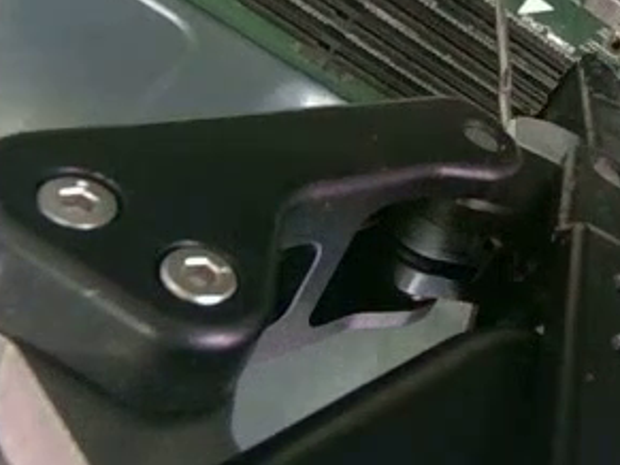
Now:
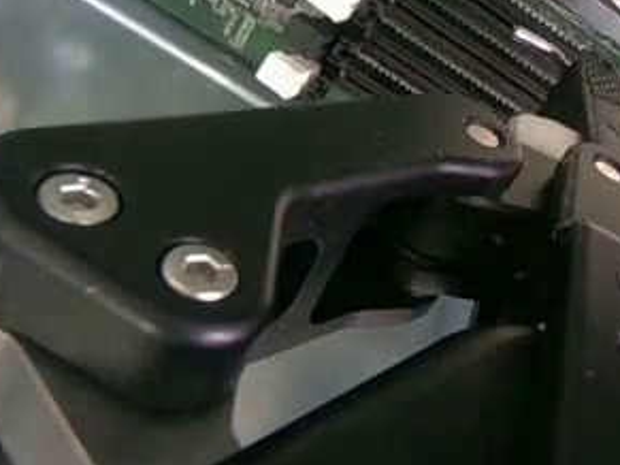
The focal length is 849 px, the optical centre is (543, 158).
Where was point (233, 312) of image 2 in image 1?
on the gripper
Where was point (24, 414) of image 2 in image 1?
on the gripper
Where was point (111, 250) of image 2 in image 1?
on the gripper
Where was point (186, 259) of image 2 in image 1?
on the gripper
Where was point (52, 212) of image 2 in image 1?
on the gripper
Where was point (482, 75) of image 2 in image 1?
out of view
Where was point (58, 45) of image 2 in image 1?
out of view
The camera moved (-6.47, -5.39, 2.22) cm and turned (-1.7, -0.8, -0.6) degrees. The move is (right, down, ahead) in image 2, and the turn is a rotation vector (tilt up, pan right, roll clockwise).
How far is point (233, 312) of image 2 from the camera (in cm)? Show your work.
Match in image 1: it moves with the camera, so can't triangulate
Estimated depth ~ 6.8 cm
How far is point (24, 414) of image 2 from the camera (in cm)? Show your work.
Match in image 1: it moves with the camera, so can't triangulate
Estimated depth ~ 6.8 cm
